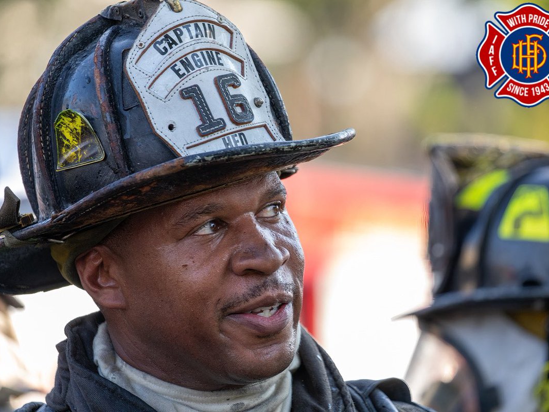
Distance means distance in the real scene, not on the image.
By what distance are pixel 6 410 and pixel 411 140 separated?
42796 mm

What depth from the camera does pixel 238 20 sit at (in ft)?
155

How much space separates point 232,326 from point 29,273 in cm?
123

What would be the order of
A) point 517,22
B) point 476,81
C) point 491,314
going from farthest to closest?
1. point 476,81
2. point 491,314
3. point 517,22

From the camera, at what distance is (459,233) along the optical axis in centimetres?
936

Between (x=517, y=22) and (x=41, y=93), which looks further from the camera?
(x=517, y=22)

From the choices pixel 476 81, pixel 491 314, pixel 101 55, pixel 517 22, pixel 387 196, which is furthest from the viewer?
pixel 476 81

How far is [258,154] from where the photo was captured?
4.39 meters

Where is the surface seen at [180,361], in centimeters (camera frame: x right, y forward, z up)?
(-27, 485, -45)

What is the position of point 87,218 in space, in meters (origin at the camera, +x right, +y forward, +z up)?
(-0.52, 4.68, -0.04)

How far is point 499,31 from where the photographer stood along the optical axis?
7305 mm

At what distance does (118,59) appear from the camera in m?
4.79

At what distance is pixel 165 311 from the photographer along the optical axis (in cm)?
476

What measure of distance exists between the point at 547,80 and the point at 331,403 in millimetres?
2746

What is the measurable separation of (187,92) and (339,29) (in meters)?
46.9

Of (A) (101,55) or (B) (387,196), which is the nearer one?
(A) (101,55)

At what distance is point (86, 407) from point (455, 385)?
4202 mm

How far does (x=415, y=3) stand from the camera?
46579 mm

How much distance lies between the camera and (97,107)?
4721mm

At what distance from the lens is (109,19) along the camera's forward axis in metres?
5.11

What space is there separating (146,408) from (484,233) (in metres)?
4.47

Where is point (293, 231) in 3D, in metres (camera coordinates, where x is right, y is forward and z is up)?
(0.06, 5.06, -0.08)

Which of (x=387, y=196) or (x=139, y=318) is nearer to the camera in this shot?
(x=139, y=318)
